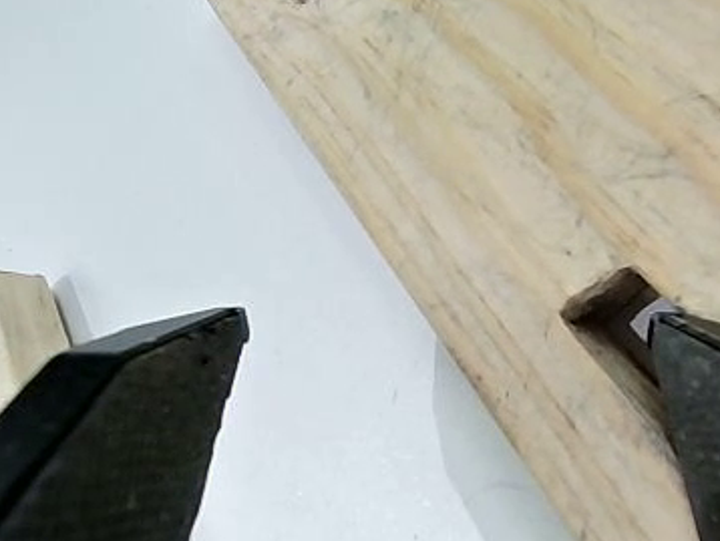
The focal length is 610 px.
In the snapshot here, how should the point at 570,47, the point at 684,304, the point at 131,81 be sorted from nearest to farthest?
the point at 684,304, the point at 570,47, the point at 131,81

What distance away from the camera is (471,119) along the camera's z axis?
116mm

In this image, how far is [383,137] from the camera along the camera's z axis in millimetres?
125

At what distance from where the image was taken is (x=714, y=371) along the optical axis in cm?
7.1

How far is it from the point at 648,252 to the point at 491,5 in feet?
0.204

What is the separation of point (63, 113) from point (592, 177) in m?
0.207

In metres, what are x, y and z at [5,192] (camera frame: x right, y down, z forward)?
(-0.126, -0.028, 0.247)

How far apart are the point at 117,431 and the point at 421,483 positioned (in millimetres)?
71

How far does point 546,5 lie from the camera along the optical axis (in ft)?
0.383

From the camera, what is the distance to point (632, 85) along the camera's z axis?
10.3 cm

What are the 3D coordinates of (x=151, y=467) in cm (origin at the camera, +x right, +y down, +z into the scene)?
(-2.4, 2.4, 7.7)

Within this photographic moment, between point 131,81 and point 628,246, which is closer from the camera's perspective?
point 628,246

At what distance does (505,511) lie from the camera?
0.113 m

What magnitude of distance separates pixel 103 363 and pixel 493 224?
0.064m

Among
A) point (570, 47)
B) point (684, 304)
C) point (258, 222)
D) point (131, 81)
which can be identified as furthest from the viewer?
point (131, 81)

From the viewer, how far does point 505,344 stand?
3.87 inches

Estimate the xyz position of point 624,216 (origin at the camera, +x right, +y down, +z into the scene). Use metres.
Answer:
(0.044, -0.009, 0.096)

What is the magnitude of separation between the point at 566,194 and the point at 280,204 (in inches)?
3.60

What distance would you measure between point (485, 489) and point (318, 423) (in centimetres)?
4.3

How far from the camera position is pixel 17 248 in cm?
23.0

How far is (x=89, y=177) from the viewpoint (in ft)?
0.730

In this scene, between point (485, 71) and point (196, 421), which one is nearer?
point (196, 421)

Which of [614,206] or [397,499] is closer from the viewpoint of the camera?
[614,206]
